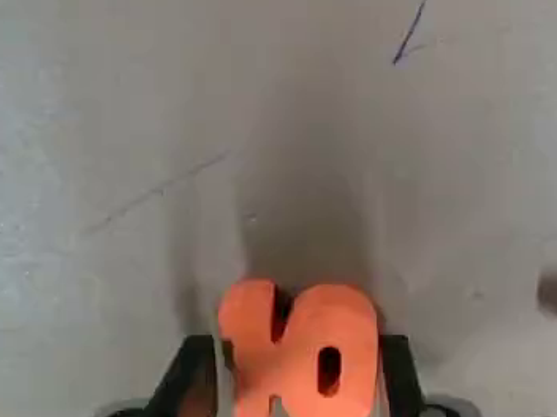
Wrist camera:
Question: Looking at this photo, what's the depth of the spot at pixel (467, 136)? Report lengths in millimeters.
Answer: 144 mm

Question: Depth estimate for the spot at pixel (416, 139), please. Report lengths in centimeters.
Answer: 14.6 cm

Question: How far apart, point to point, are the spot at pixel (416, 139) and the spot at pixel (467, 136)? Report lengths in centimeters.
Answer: 1.2 cm

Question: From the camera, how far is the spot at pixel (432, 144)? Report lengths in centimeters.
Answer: 14.6 cm

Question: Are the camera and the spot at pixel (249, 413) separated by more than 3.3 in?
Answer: Yes

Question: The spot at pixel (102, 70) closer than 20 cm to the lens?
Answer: Yes

